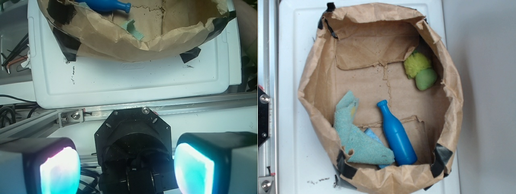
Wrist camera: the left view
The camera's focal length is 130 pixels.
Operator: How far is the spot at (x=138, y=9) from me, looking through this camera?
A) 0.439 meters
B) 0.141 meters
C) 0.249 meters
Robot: C) 0.249 meters
